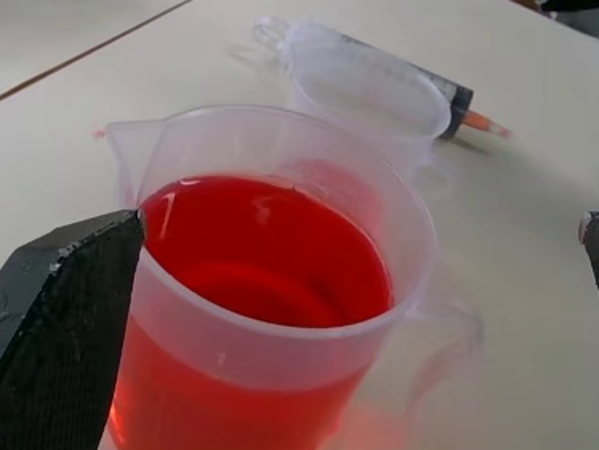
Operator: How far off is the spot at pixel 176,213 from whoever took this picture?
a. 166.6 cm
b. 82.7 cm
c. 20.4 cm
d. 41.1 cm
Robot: c
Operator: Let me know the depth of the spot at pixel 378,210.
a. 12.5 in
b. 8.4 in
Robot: b
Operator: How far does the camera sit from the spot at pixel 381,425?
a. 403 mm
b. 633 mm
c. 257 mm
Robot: c
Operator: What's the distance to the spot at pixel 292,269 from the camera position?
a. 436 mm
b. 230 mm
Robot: b
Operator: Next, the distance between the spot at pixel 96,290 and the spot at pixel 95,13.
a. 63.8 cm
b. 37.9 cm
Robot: b
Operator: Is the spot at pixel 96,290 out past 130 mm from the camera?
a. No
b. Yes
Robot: a
